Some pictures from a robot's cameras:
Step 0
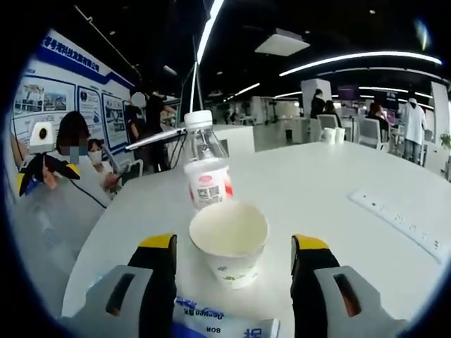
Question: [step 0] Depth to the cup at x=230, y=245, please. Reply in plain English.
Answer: About 0.10 m from the camera.

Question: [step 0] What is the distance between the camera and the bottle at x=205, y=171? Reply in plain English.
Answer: It's roughly 0.16 m from the lens.

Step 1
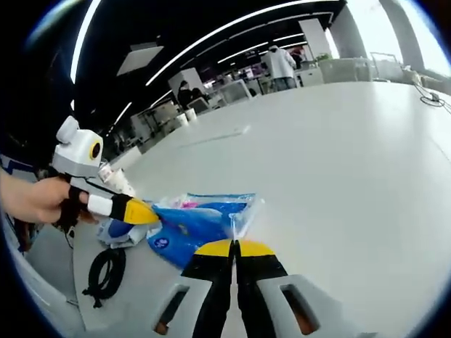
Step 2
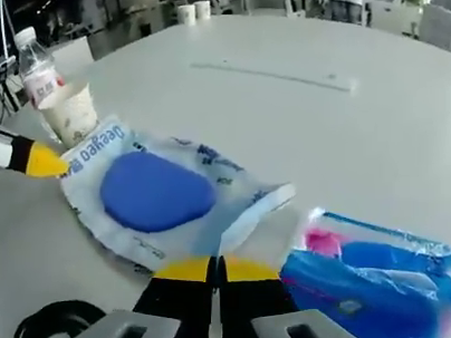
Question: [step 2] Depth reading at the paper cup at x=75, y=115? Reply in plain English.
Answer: Close to 0.21 m.

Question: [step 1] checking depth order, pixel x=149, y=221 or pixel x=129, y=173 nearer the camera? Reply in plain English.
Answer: Closer: pixel x=149, y=221

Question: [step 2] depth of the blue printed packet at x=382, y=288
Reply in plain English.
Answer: Somewhere near 0.09 m.

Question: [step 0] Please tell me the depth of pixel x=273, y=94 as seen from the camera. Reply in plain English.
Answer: It's roughly 4.60 m from the lens.

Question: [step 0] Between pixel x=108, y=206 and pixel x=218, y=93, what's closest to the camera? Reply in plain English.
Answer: Pixel x=108, y=206 is nearer the lens.

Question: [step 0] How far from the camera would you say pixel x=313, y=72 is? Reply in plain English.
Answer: Maybe 4.02 m.

